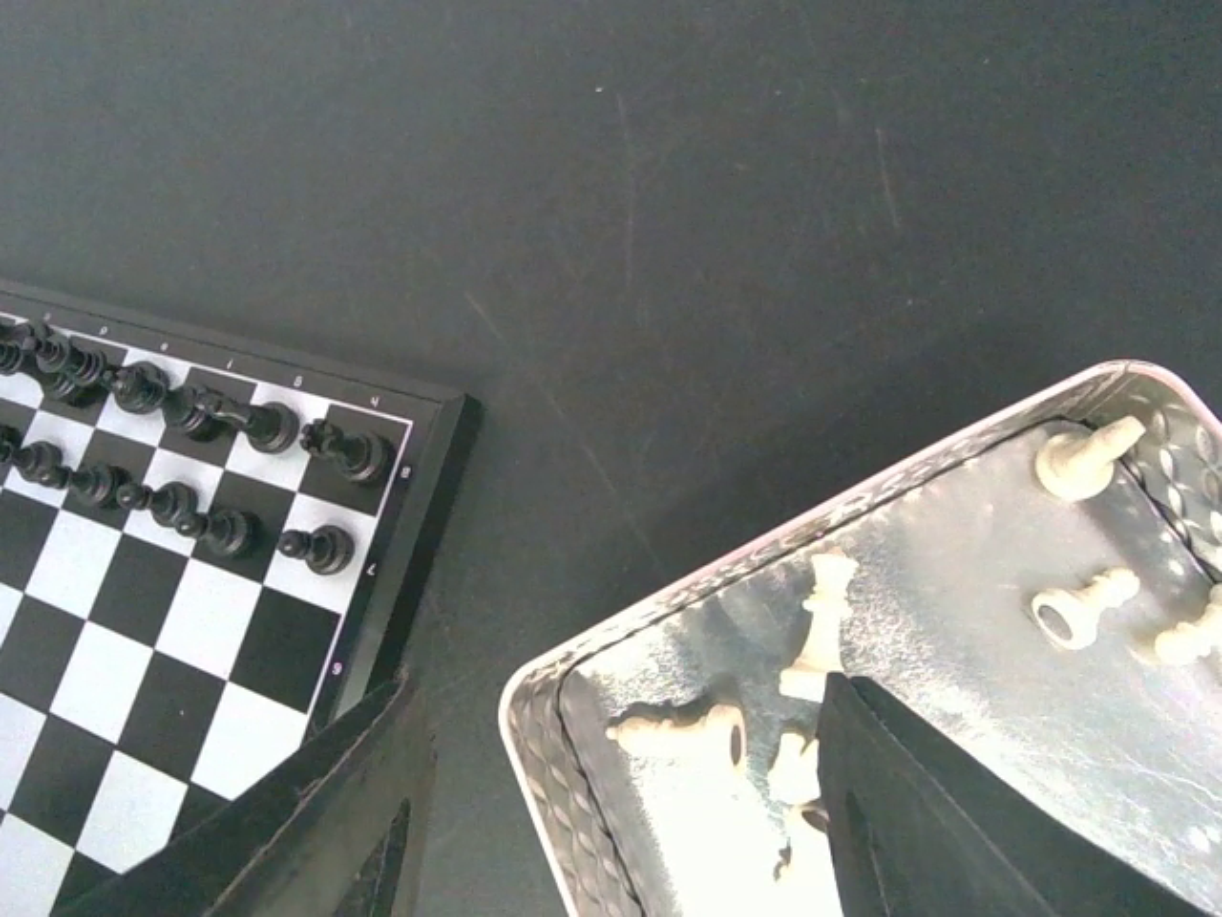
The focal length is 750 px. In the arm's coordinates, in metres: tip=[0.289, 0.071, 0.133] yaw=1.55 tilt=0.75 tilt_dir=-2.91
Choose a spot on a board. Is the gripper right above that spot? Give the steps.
Board: at (117, 631)
Spot straight below the gripper: (721, 691)
Offset right in the picture ≈ -0.200 m
Offset up in the picture ≈ 0.017 m
Picture right, in the arm's axes = (cos(yaw), sin(yaw)) = (cos(1.55), sin(1.55)) = (0.021, 1.000)
Picture up, in the arm's axes = (-sin(yaw), cos(yaw)) = (-1.000, 0.021)
Move = offset right · picture right + offset up · picture up = -0.200 · (0.021, 1.000) + 0.017 · (-1.000, 0.021) = (-0.021, -0.200) m
Goal = tip + move = (0.289, 0.071) + (-0.021, -0.200) = (0.268, -0.129) m
Length of the move = √((-0.021)² + (-0.200)²) = 0.201 m
Lined up (within 0.02 m)? 0.201 ≥ 0.02, so no
